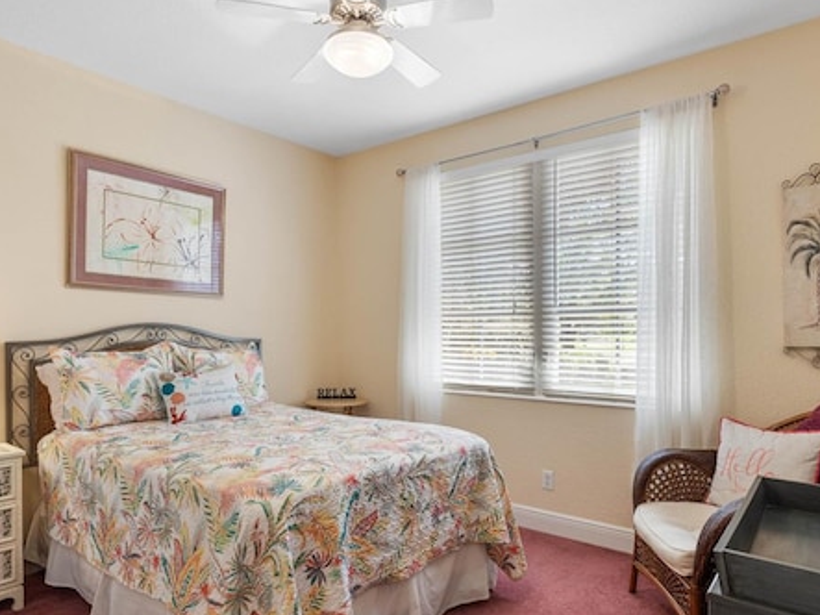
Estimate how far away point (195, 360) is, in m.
3.260
